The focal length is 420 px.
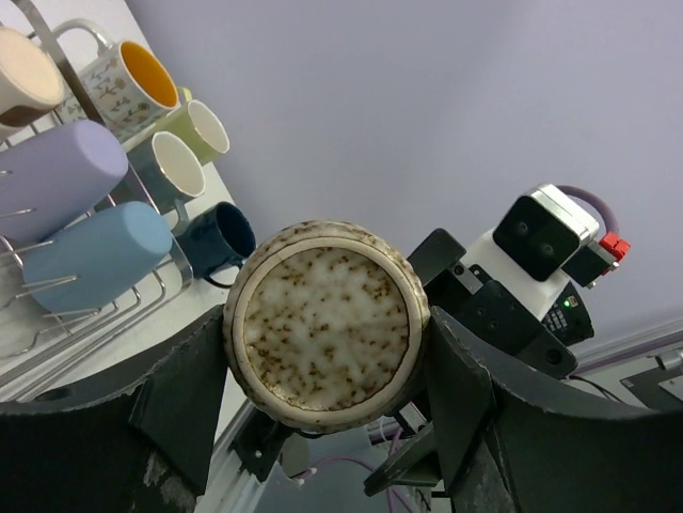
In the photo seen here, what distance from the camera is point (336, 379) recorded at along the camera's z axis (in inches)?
5.05

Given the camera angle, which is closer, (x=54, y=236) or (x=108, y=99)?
(x=54, y=236)

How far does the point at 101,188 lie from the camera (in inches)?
13.60

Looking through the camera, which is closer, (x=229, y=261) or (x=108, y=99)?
(x=108, y=99)

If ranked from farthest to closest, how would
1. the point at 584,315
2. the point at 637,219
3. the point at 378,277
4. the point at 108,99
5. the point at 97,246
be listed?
the point at 637,219 > the point at 108,99 > the point at 97,246 > the point at 584,315 > the point at 378,277

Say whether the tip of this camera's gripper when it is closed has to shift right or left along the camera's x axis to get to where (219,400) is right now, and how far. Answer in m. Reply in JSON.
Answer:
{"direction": "left", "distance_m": 0.030}

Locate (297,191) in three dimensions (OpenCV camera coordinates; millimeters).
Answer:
(-103, -137, 841)

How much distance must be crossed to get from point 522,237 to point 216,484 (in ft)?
1.446

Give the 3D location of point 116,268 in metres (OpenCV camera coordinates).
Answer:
(-0.191, 0.007, 0.341)

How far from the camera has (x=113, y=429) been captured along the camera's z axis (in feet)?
0.218

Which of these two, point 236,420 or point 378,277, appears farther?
point 236,420

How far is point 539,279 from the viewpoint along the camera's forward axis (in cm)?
23.7

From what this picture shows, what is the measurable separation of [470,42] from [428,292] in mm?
633

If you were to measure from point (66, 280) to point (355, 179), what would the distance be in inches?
22.23

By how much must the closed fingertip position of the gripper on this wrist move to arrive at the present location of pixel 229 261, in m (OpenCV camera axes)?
(-0.158, -0.022, 0.438)

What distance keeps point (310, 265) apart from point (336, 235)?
12 millimetres

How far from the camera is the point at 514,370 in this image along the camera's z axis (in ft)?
0.282

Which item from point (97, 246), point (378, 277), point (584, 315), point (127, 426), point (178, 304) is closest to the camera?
point (127, 426)

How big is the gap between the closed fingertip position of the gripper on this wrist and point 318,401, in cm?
2.8

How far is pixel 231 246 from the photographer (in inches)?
22.41

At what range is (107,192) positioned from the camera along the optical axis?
35.5cm

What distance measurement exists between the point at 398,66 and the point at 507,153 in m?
0.252

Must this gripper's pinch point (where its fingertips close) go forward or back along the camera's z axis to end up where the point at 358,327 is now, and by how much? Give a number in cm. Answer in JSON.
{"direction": "back", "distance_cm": 2.0}

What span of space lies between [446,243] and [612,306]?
2.324 feet

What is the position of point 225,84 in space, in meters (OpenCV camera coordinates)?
(-0.241, -0.343, 0.813)

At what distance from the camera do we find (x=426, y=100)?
0.756 meters

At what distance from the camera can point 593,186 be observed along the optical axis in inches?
29.06
